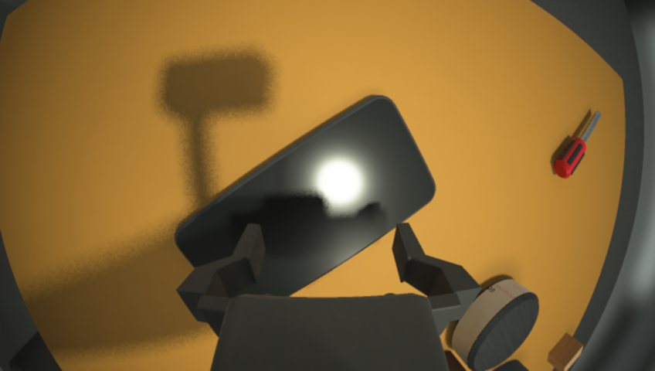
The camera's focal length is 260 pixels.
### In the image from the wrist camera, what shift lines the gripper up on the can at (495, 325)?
right: 12 cm, then down: 8 cm

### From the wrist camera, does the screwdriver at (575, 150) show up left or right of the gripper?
right

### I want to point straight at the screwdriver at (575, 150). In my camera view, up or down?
up

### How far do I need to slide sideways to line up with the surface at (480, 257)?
right: 12 cm

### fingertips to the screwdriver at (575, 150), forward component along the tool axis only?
6 cm

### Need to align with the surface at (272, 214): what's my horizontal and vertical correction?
left: 3 cm, then up: 0 cm

